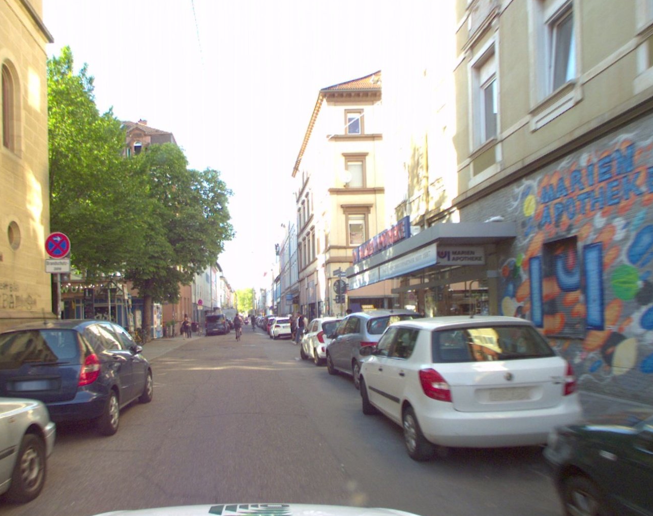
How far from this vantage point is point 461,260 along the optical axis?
1210 centimetres

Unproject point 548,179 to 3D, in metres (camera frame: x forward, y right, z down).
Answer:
(10.36, 4.01, -1.37)

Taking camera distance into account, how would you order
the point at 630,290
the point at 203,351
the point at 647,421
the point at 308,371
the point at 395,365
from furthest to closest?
1. the point at 203,351
2. the point at 308,371
3. the point at 630,290
4. the point at 395,365
5. the point at 647,421

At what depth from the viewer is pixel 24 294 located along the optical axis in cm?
1261

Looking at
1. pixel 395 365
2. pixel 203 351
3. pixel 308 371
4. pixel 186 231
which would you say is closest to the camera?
pixel 395 365

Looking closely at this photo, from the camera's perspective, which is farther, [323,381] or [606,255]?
[323,381]

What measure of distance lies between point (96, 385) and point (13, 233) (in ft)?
29.3

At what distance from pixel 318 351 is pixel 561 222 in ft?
24.9

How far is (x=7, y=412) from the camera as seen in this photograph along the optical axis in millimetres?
3502

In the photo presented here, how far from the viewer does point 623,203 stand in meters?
8.43

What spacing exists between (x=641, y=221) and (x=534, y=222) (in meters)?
2.70

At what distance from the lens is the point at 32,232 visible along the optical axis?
1347 centimetres

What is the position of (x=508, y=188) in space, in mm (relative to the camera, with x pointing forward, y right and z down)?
(11783, 3769, -1407)

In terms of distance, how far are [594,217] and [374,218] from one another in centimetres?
2517

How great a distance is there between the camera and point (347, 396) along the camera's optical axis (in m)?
9.22

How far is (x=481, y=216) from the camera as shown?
1291cm

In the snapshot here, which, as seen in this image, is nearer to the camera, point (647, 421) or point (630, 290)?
point (647, 421)

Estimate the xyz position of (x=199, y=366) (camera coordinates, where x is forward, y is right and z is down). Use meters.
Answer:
(14.81, -4.06, 3.36)

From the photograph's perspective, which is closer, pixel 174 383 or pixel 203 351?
pixel 174 383

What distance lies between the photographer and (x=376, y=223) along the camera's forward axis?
34.0 metres

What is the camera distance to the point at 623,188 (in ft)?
27.8

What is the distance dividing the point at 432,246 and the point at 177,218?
18572 millimetres

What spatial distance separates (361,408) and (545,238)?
503 centimetres
